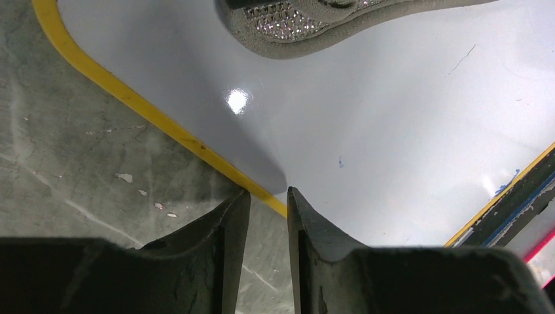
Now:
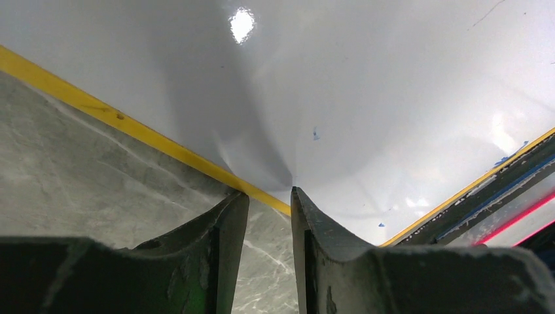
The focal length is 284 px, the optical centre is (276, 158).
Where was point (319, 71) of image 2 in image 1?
[280, 167]
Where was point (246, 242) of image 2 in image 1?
[239, 313]
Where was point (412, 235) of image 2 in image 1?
hidden
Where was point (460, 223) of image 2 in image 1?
hidden
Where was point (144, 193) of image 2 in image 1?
hidden
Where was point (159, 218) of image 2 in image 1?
hidden
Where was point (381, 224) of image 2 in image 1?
hidden
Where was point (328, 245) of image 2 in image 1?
on the gripper
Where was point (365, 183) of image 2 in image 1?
hidden
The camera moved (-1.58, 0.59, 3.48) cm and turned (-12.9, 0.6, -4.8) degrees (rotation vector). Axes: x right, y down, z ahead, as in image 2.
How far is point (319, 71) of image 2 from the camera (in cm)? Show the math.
Match in image 1: (280, 167)
Lens distortion: small
Without the rotation = (280, 167) rotated by (12.9, -0.6, 4.8) degrees = (279, 103)
Disparity in x = 279 - 319 = -40 px
Pixels from centre = 279 - 276 = 3 px
Depth = (focal length * move right - pixels from centre * move ahead) / disparity = (284 * (-1.58) - 3 * 3.48) / (-40) = (-448.72 - 10.44) / (-40) = -459.16 / (-40) = 11.5 cm
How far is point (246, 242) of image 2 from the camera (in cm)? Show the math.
Match in image 1: (239, 313)
Lens distortion: small
Without the rotation = (239, 313) rotated by (12.9, -0.6, 4.8) degrees = (230, 235)
Disparity in x = 230 - 246 = -16 px
Pixels from centre = 230 - 276 = -46 px
Depth = (focal length * move right - pixels from centre * move ahead) / disparity = (284 * (-1.58) - (-46) * 3.48) / (-16) = (-448.72 - (-160.08)) / (-16) = -288.64 / (-16) = 18.0 cm
